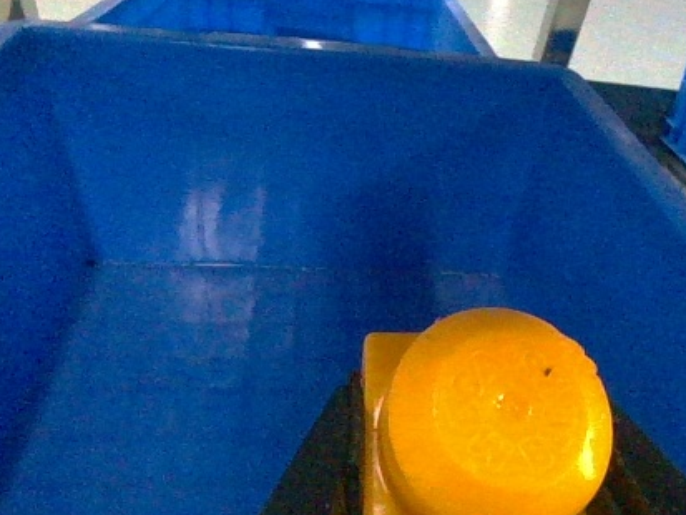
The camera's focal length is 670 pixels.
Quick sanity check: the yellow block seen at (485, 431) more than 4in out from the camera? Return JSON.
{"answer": false}
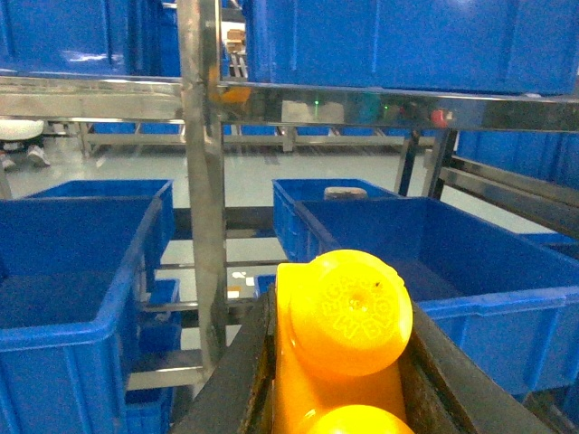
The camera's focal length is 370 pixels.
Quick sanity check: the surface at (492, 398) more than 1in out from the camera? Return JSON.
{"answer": true}
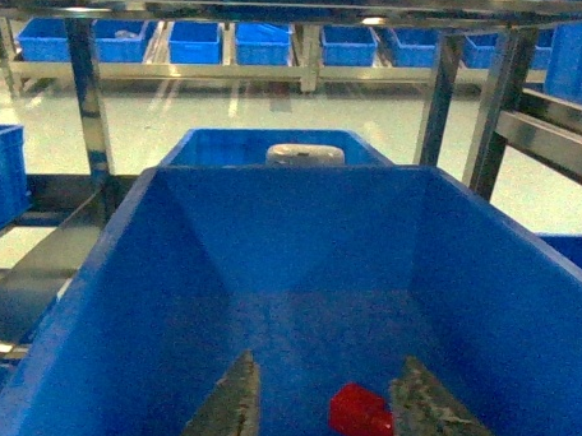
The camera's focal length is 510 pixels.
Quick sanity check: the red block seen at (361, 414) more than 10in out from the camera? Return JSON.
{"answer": true}
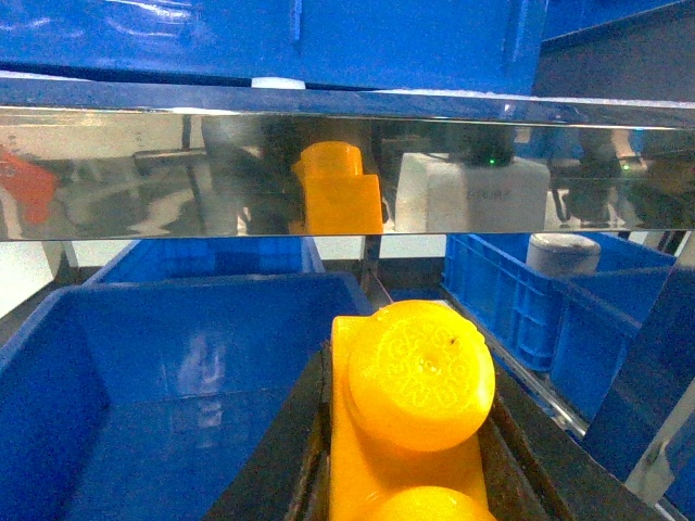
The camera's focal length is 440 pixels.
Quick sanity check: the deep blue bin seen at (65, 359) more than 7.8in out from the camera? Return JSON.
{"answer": true}
